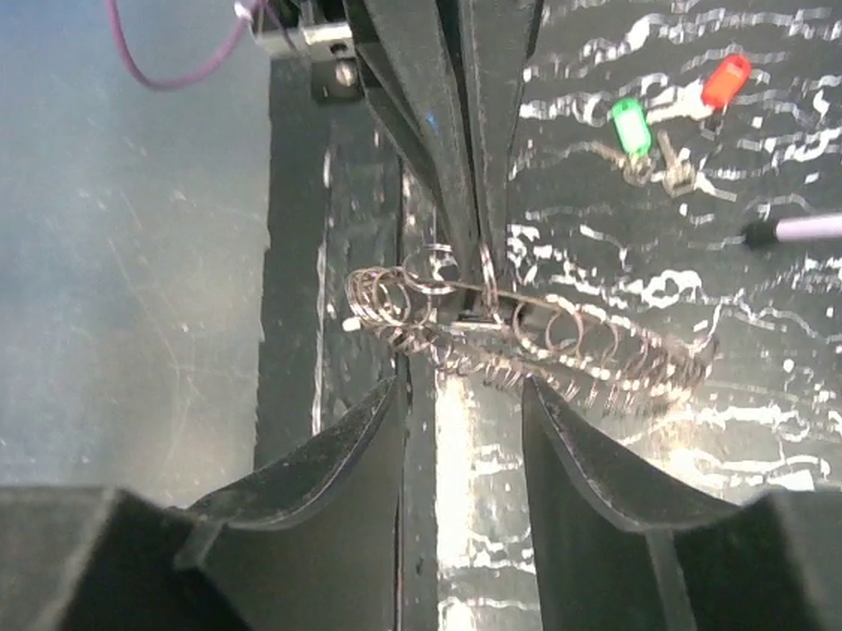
Compare the red key seen at 732,75 and the silver key seen at 679,180: which one is closer to the gripper's fingertips?
Answer:
the silver key
From the camera's view, is the green key seen at 628,120 positioned to the right of the gripper?
Answer:
yep
Will the fingertips stop short of the green key seen at 628,120 if the gripper is pushed forward 200mm?
Answer:
yep
